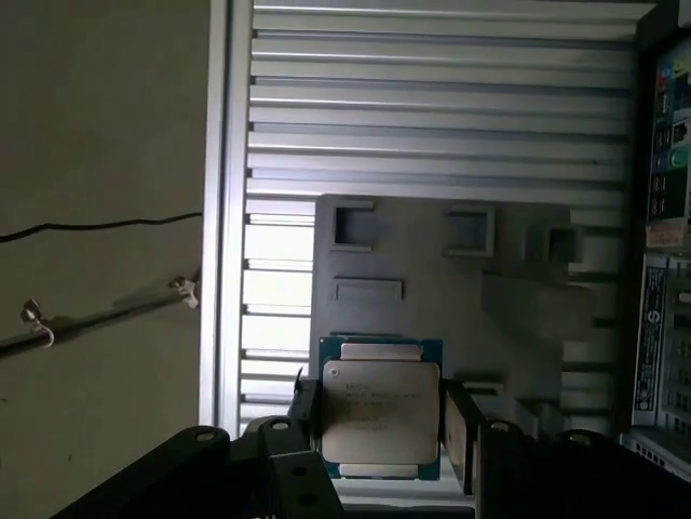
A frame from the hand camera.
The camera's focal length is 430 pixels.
distance camera the cpu near (380, 416)
[millimeters] Digits only. Answer: 155
Depth reading at pixel (239, 154) (millimeters)? Digits only. Answer: 369
Guess how far pixel (546, 314) is from the lens. [millimeters] Digits only. Answer: 226
Pixel (160, 109): more than 700 mm from the lens or not? Answer: Yep.
i need the depth for pixel (333, 255)
[millimeters] Digits only. Answer: 363
How far off is pixel (290, 67) from whoever took this picture (millimeters)? Digits only. Answer: 366
